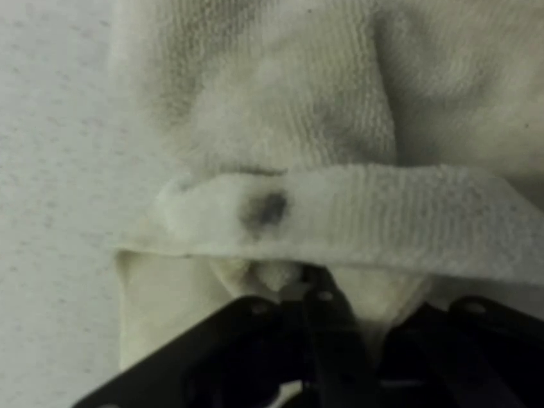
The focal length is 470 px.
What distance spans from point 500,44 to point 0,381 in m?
0.258

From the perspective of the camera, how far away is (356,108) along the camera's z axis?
0.473 feet

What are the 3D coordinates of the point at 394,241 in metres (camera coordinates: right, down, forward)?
(0.033, 0.010, 0.130)

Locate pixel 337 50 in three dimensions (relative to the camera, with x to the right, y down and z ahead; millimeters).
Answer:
(19, -44, 139)

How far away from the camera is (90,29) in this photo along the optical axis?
0.505 ft

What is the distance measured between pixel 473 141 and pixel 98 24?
0.127 metres

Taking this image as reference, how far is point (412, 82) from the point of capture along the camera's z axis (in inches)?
5.74

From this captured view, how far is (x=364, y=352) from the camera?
97 mm

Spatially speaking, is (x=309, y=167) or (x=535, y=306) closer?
(x=309, y=167)

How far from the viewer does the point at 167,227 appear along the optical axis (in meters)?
0.163

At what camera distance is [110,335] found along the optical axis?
0.207 m

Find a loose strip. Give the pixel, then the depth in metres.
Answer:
[389, 223], 0.132 metres

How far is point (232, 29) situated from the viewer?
0.143 metres

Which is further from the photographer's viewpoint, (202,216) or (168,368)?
(202,216)

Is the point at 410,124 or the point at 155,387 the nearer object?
the point at 155,387

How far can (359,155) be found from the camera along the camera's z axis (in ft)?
0.484

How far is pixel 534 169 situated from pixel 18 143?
0.181 meters

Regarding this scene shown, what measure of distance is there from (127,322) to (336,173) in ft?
0.336
